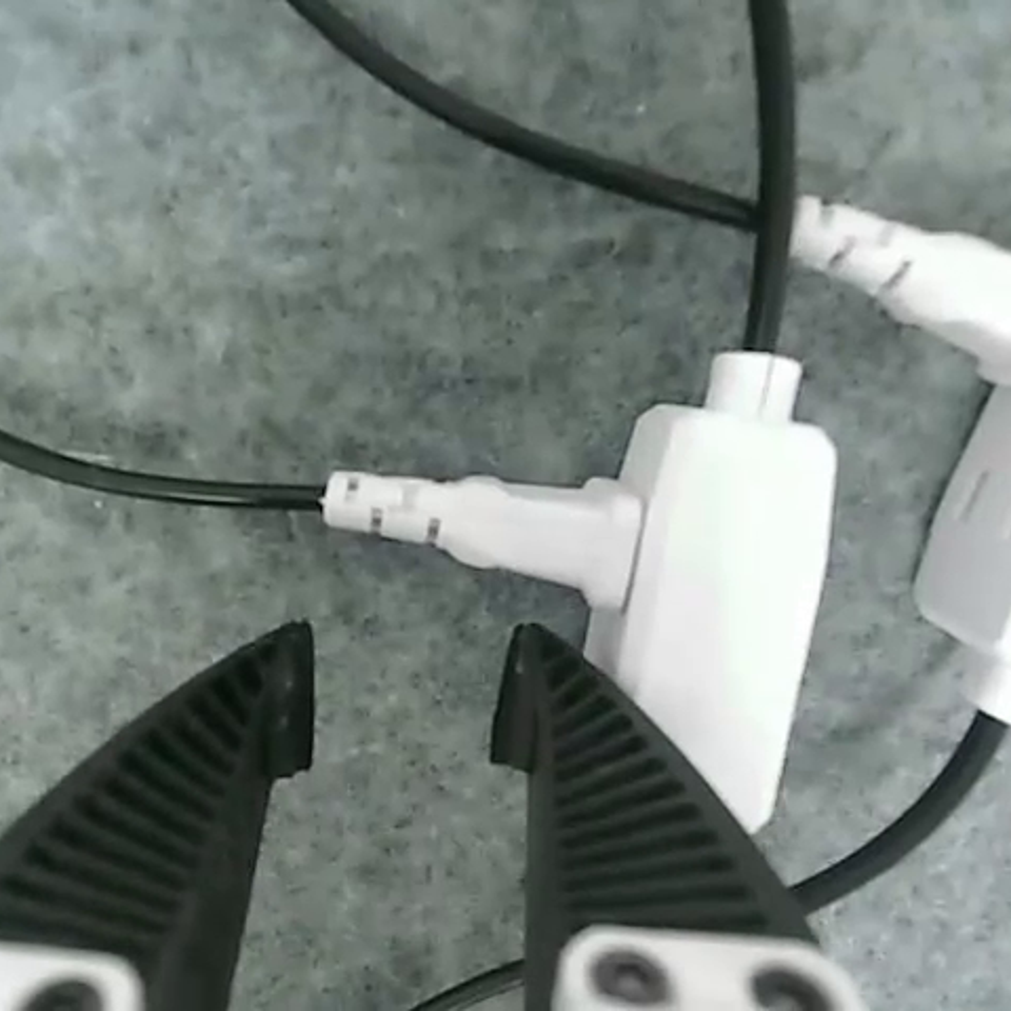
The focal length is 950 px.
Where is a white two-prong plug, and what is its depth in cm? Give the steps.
Location: (487, 517)
Opposite edges: (374, 474), (632, 551)
Size in pixels = sqrt((632 - 374)^2 + (551 - 474)^2) = 269 px
True size ≈ 3.4 cm
Depth = focal length * true size / size in pixels = 950 * 3.4 / 269 = 12.0 cm
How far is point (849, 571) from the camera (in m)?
0.138
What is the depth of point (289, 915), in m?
0.150
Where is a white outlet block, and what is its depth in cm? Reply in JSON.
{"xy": [729, 601], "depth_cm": 11.3}
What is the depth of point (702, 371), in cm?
13.2
